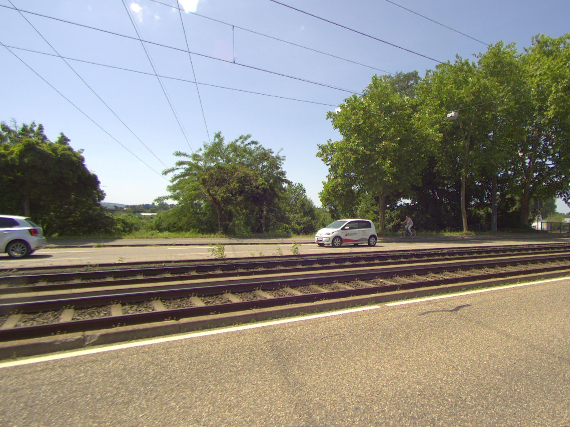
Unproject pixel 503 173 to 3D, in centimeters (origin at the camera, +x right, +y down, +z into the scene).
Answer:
(2324, -413, 3599)

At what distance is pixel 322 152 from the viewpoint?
29.1 m

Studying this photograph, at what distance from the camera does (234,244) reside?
57.8 ft

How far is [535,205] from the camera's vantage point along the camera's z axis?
136 feet

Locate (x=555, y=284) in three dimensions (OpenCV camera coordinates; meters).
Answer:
(5.78, 1.46, 7.14)

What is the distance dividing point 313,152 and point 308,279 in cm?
2119

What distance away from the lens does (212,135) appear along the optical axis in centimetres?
3801

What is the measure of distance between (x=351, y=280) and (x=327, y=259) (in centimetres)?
375

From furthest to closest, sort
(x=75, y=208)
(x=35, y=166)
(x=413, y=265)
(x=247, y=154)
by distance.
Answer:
1. (x=247, y=154)
2. (x=75, y=208)
3. (x=35, y=166)
4. (x=413, y=265)

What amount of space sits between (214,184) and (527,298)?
20.5 m

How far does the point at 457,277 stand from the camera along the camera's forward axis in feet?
27.4

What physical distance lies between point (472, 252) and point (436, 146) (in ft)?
64.1

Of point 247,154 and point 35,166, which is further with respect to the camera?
point 247,154

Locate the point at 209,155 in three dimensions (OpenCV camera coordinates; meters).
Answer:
(-8.12, -6.07, 38.73)

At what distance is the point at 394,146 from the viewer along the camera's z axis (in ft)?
83.9

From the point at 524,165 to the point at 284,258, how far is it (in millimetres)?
43045

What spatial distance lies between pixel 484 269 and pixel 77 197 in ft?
82.3

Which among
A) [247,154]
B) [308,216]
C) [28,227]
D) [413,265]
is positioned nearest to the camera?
[413,265]

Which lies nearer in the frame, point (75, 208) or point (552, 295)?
point (552, 295)

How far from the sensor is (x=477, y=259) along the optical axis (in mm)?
12040

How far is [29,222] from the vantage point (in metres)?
12.6

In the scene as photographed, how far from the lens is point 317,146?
2806cm

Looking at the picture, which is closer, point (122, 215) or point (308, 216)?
point (122, 215)
